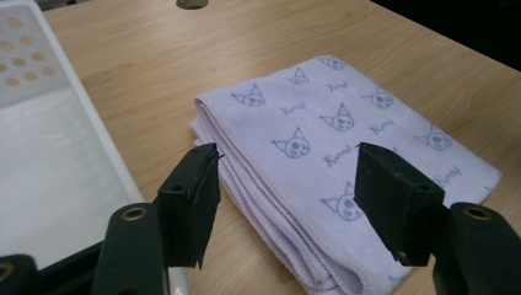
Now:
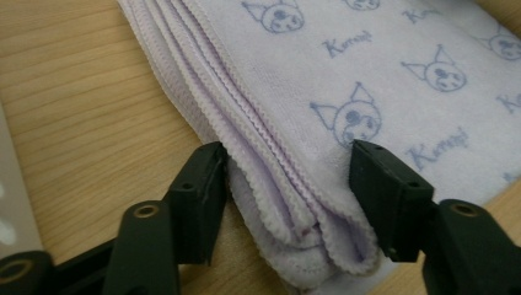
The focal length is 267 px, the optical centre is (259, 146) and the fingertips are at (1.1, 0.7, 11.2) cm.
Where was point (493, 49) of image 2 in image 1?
[429, 144]
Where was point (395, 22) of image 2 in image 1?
[365, 136]
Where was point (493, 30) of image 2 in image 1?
[428, 129]
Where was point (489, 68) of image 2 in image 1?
[427, 159]
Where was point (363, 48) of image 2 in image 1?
[347, 158]
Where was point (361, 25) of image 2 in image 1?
[345, 141]
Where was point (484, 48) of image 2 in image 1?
[424, 144]
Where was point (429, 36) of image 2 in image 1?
[387, 142]
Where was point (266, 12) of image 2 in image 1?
[286, 145]
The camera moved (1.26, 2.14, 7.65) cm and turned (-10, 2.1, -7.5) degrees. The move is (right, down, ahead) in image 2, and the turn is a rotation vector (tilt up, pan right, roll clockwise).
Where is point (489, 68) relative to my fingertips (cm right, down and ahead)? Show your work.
In image 1: (427, 159)
Lens distortion: small
Corrected for the turn = (427, 159) rotated by (10, -2.1, 7.5) degrees = (414, 133)
Shift in x = 414 - 489 = -75 px
Pixels from centre = 414 - 259 = 155 px
Depth = (focal length * move right - pixels from centre * move ahead) / shift = (267 * 1.26 - 155 * 7.65) / (-75) = (336.42 - 1185.75) / (-75) = -849.33 / (-75) = 11.3 cm
Right of the camera = (x - centre x) * depth / focal length = (489 - 259) * 11.3 / 267 = 9.7 cm
Down from the camera = (y - centre y) * depth / focal length = (68 - 146) * 11.3 / 267 = -3.3 cm
Offset = (right, down, depth) - fingertips = (9.7, -3.3, 11.3) - (1.1, 0.7, 11.2) = (8.6, -4.0, 0.1) cm
Between the fingers? no
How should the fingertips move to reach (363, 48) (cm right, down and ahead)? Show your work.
In image 1: (347, 158)
Lens distortion: small
Corrected for the turn = (347, 158) rotated by (10, -2.1, 7.5) degrees = (337, 122)
Shift in y = 122 - 48 = 74 px
Pixels from centre = 122 - 146 = -24 px
Depth = (focal length * move down - pixels from centre * move ahead) / shift = (267 * 2.14 - (-24) * 7.65) / 74 = (571.38 - (-183.6)) / 74 = 754.98 / 74 = 10.2 cm
Right of the camera = (x - centre x) * depth / focal length = (363 - 259) * 10.2 / 267 = 4.0 cm
Down from the camera = (y - centre y) * depth / focal length = (48 - 146) * 10.2 / 267 = -3.7 cm
Offset = (right, down, depth) - fingertips = (4.0, -3.7, 10.2) - (1.1, 0.7, 11.2) = (2.9, -4.4, -1.0) cm
Between the fingers? no
